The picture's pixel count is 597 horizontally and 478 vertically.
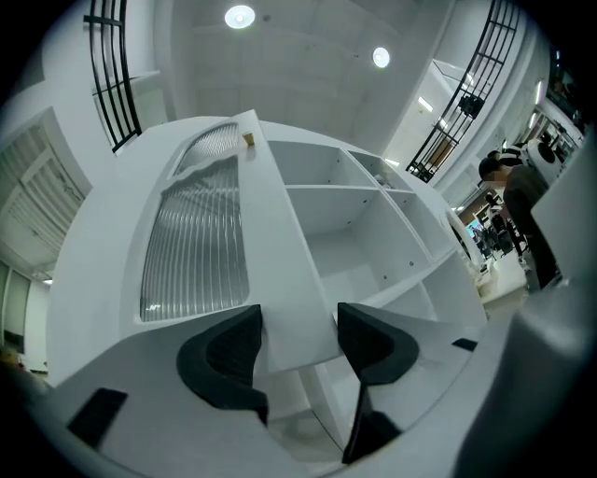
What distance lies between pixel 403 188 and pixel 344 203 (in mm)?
422

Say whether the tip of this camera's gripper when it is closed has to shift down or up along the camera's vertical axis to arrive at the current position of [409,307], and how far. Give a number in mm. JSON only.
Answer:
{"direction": "down", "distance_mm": 276}

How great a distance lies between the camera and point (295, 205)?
428 mm

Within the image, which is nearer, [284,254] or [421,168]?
[284,254]

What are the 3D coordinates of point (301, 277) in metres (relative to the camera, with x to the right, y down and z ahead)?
(0.002, 0.030, 0.103)

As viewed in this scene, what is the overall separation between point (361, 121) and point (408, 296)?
5237mm

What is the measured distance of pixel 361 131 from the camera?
12.568ft

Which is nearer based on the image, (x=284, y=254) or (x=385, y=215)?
(x=284, y=254)

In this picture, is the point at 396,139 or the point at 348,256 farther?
the point at 396,139

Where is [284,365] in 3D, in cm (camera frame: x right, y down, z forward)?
(-1.0, 9.3, 8.1)

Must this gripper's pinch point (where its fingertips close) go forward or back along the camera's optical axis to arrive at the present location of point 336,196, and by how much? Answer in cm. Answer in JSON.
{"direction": "forward", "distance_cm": 33.4}

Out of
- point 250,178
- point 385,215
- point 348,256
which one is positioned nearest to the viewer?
point 250,178

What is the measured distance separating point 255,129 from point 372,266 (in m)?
0.604

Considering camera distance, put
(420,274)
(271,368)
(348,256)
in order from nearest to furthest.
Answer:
(271,368) → (420,274) → (348,256)

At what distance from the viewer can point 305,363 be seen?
0.263ft

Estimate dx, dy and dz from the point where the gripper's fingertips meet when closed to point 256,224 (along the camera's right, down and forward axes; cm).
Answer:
(-4.5, -6.5, 1.3)

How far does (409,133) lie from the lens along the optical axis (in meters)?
3.610

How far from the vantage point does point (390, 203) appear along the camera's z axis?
438mm

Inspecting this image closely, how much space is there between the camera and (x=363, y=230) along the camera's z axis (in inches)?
22.62

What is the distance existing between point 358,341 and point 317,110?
5.241m

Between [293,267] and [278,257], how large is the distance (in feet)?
0.048

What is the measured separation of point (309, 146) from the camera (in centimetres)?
58.1

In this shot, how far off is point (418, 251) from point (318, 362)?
0.462m

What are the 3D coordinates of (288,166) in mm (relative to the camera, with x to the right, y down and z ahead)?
(-47, -345, 638)

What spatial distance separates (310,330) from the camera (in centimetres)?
9.0

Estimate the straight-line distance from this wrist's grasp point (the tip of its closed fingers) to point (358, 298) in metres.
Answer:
0.461

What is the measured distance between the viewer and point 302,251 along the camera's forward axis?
109 mm
